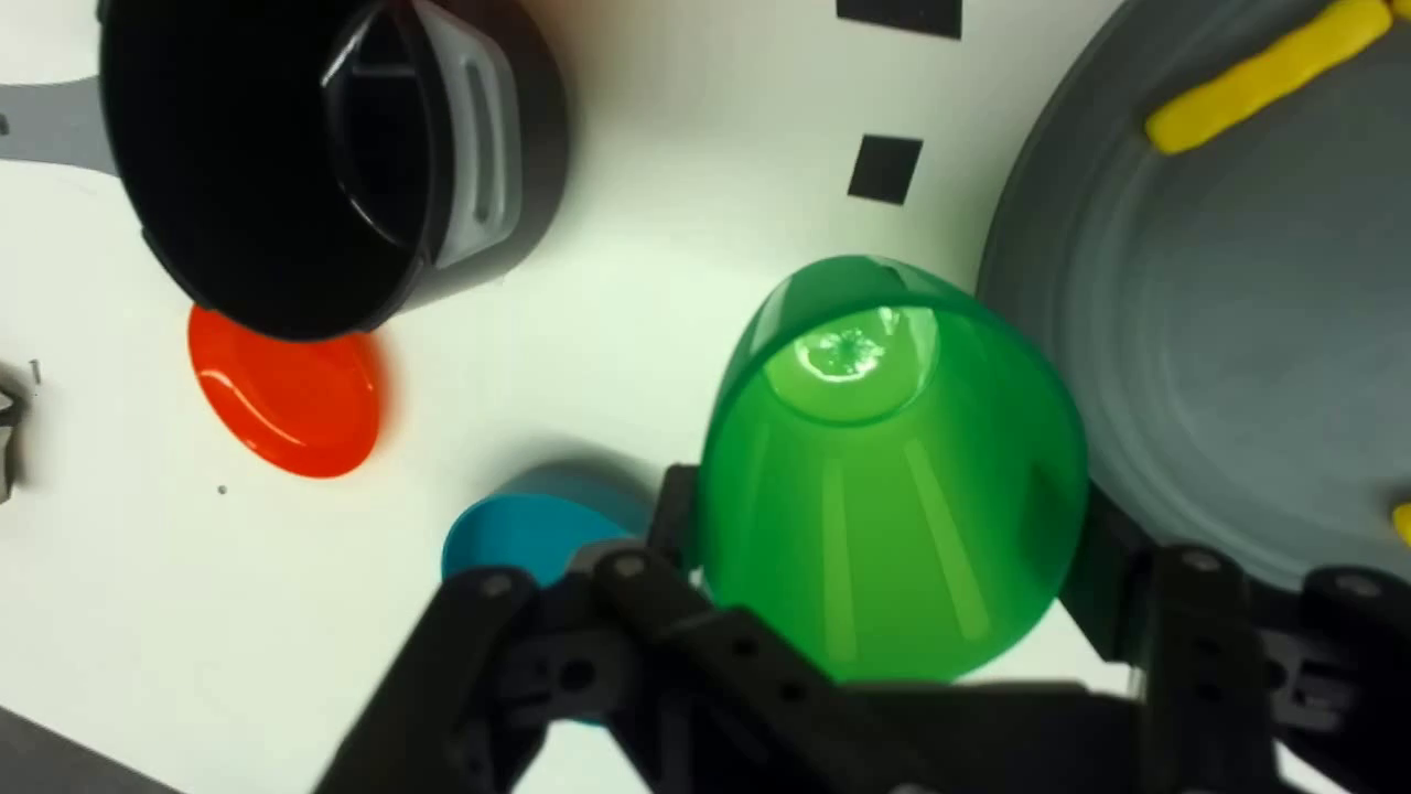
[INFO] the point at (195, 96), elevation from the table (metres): 0.05
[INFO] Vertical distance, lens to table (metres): 0.26
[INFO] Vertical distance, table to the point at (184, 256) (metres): 0.08
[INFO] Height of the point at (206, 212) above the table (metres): 0.07
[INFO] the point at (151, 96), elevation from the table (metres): 0.07
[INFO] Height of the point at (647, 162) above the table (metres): 0.00
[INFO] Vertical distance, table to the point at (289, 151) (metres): 0.03
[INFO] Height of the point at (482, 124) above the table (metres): 0.08
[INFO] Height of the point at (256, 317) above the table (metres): 0.09
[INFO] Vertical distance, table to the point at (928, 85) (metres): 0.00
